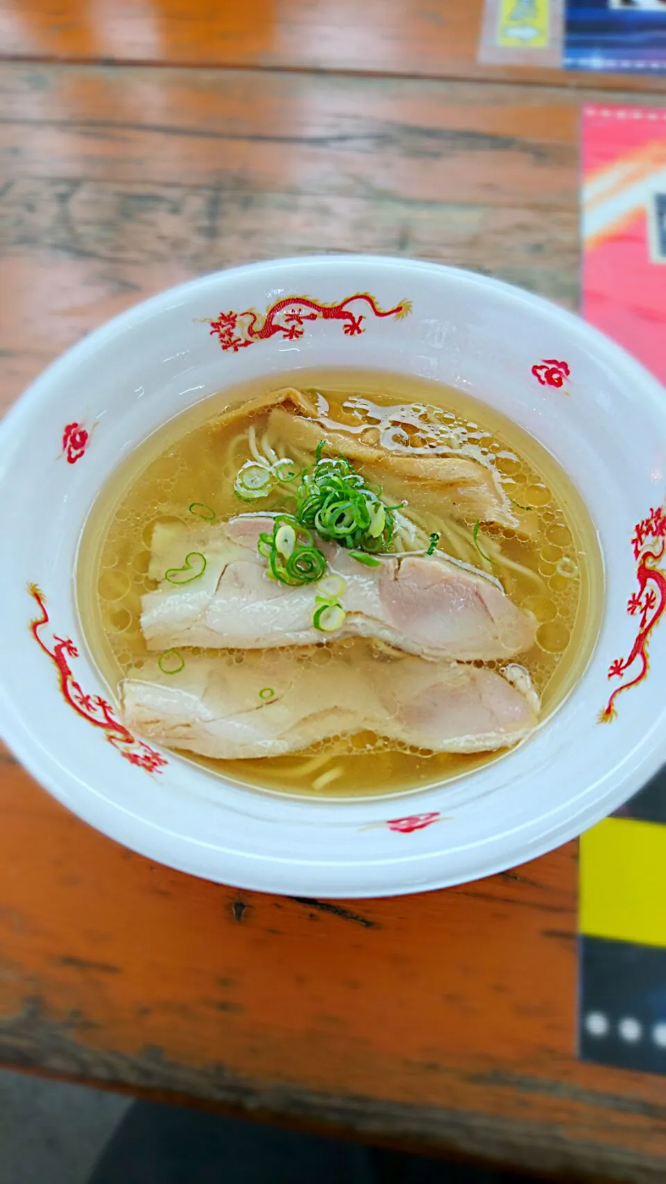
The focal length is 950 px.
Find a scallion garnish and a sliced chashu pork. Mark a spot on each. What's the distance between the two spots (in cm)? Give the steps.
Scallion garnish: at (344, 505), depth ≈ 28.1 cm
Sliced chashu pork: at (327, 703), depth ≈ 27.2 cm
Offset across the image ≈ 5.8 cm
Depth offset = 28.1 - 27.2 = 0.9 cm
Total distance = √(offset across the image² + depth offset²) = √(5.8² + 0.9²) = 5.9 cm
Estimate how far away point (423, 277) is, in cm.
28.5
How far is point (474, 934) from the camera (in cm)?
23.9
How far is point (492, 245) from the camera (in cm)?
36.4
